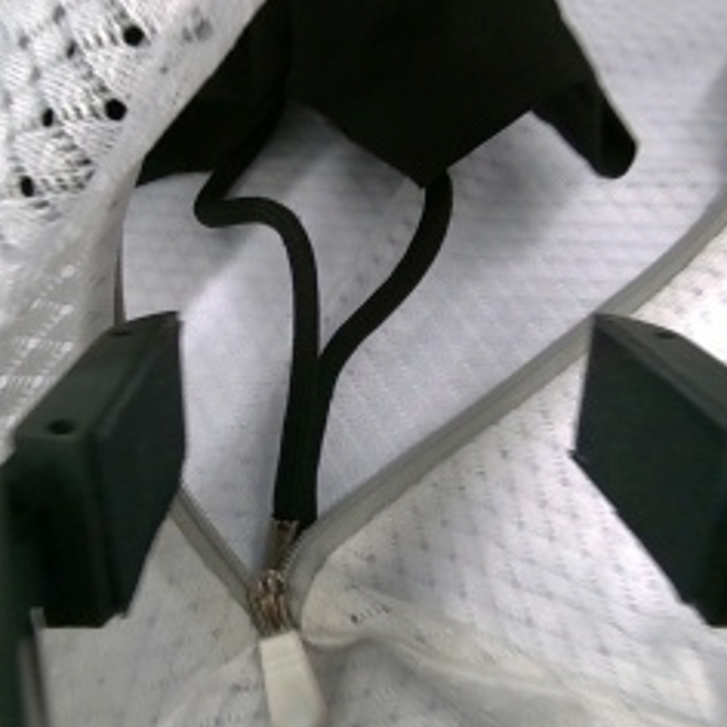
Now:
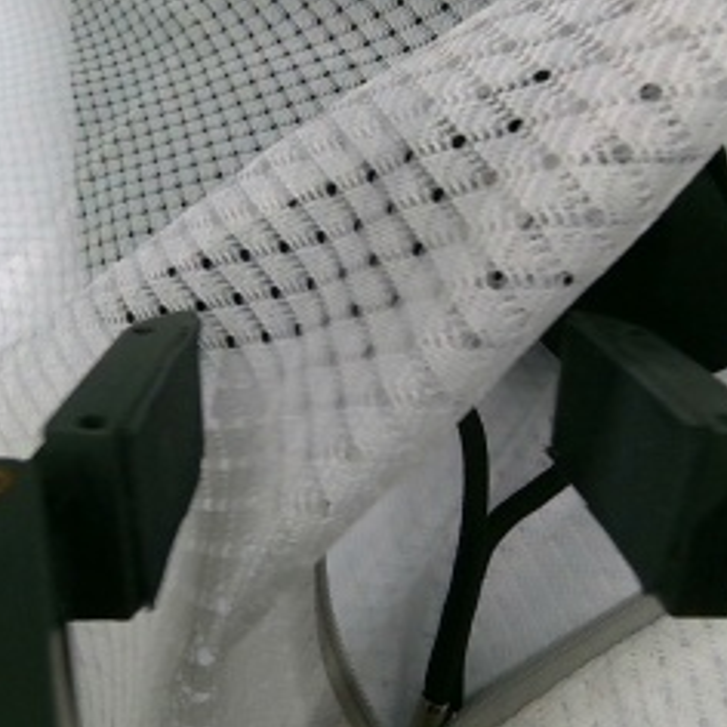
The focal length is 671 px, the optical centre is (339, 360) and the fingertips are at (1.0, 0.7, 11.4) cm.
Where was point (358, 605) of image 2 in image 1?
[204, 445]
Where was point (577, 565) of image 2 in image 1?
[425, 381]
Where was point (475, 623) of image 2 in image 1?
[325, 448]
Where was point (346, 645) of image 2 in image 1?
[194, 485]
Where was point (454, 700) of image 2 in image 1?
[305, 517]
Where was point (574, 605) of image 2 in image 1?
[424, 417]
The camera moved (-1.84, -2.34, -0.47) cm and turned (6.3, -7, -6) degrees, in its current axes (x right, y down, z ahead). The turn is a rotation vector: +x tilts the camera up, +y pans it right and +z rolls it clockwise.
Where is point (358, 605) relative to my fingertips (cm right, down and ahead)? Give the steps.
In image 1: (204, 445)
Lens distortion: small
Without the rotation = (204, 445) rotated by (-6.3, 7, 6) degrees = (274, 509)
Shift in y = 509 - 605 = -96 px
Pixels from centre = 509 - 360 = 149 px
Depth = (focal length * move down - pixels from centre * move ahead) / shift = (671 * (-2.34) - 149 * (-0.47)) / (-96) = (-1570.14 - (-70.03)) / (-96) = -1500.11 / (-96) = 15.6 cm
Right of the camera = (x - centre x) * depth / focal length = (358 - 339) * 15.6 / 671 = 0.4 cm
Down from the camera = (y - centre y) * depth / focal length = (605 - 360) * 15.6 / 671 = 5.7 cm
From the fingertips = (right, down, depth) - fingertips = (0.4, 5.7, 15.6) - (1.0, 0.7, 11.4) = (-0.6, 5.0, 4.2) cm
If I closed now, would that point be between the fingertips? no
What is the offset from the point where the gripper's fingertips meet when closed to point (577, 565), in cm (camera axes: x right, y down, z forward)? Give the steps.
In image 1: (425, 381)
Lens distortion: small
Without the rotation = (425, 381) rotated by (-6.3, 7, 6) degrees = (505, 470)
Shift in y = 470 - 565 = -95 px
Pixels from centre = 470 - 360 = 110 px
Depth = (focal length * move down - pixels from centre * move ahead) / shift = (671 * (-2.34) - 110 * (-0.47)) / (-95) = (-1570.14 - (-51.7)) / (-95) = -1518.44 / (-95) = 16.0 cm
Right of the camera = (x - centre x) * depth / focal length = (577 - 339) * 16.0 / 671 = 5.7 cm
Down from the camera = (y - centre y) * depth / focal length = (565 - 360) * 16.0 / 671 = 4.9 cm
From the fingertips = (right, down, depth) - fingertips = (5.7, 4.9, 16.0) - (1.0, 0.7, 11.4) = (4.7, 4.2, 4.6) cm
If I closed now, would that point be between the fingertips? no
